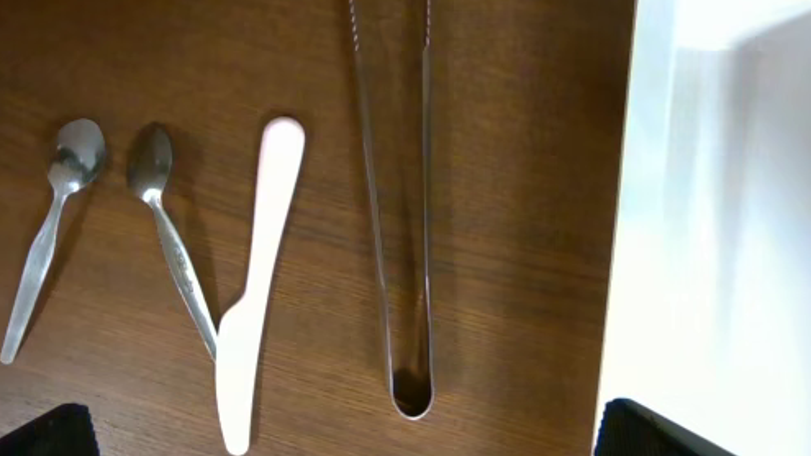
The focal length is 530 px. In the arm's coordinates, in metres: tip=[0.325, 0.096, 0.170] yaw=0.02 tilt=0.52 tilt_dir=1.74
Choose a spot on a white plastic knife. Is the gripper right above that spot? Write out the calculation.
White plastic knife: pixel (241, 323)
Spot straight below the gripper: (378, 328)
Offset right in the picture ~ -0.070 m
Offset up in the picture ~ 0.001 m
Picture right, in the arm's axes = (cos(yaw), sin(yaw)) = (cos(0.02), sin(0.02)) = (1.000, 0.020)
Picture up, in the arm's axes = (-sin(yaw), cos(yaw)) = (-0.020, 1.000)
Move = offset right * picture right + offset up * picture up = -0.070 * (1.000, 0.020) + 0.001 * (-0.020, 1.000) = (-0.070, 0.000) m
New position = tip + move = (0.325, 0.096) + (-0.070, 0.000) = (0.255, 0.096) m
Distance to move = sqrt((-0.070)**2 + 0.000**2) = 0.070 m
Lined up (within 0.02 m)? 0.070 >= 0.02, so no
